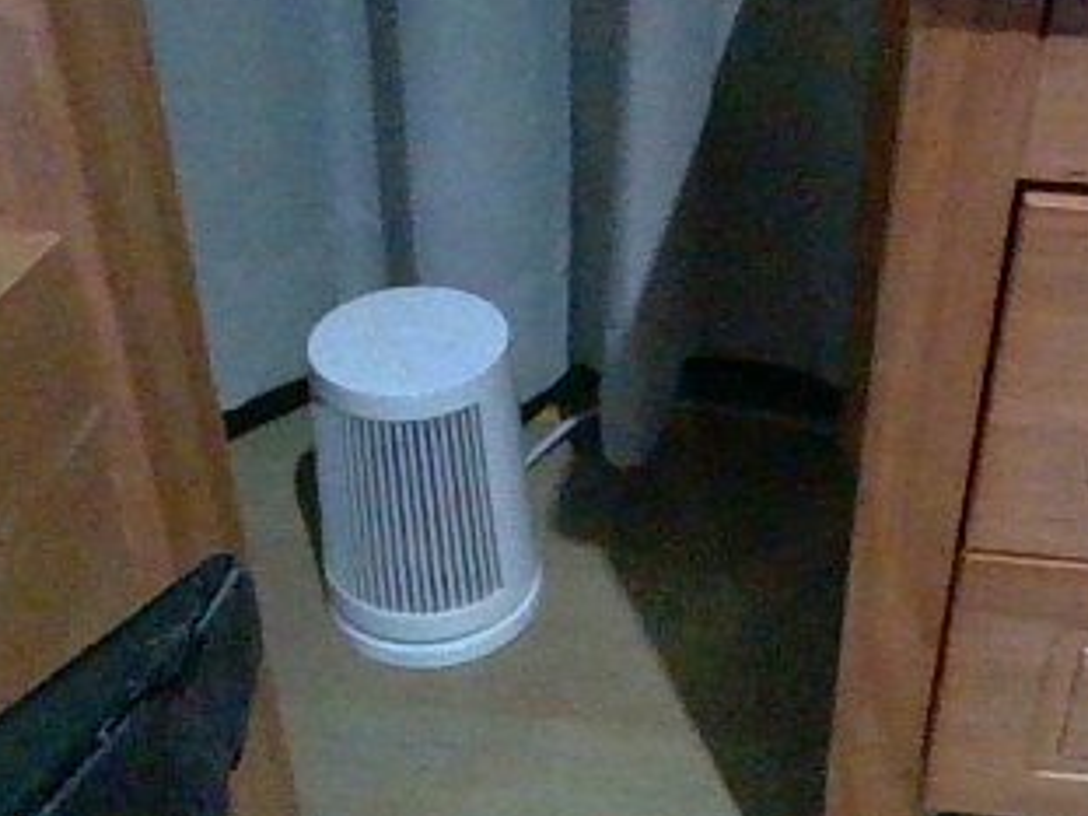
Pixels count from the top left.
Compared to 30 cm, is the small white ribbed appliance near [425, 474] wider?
no
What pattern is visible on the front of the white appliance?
Narrow vertical slats
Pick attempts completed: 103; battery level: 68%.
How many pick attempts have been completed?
103 pick attempts
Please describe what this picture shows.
A white, tapered appliance with a slatted front stands on the floor between pieces of wooden furniture, in front of pale curtains, with a dark object at the lower left.
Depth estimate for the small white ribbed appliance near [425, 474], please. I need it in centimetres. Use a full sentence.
The distance between the camera and the small white ribbed appliance near [425, 474] comes out to 76.5 cm.
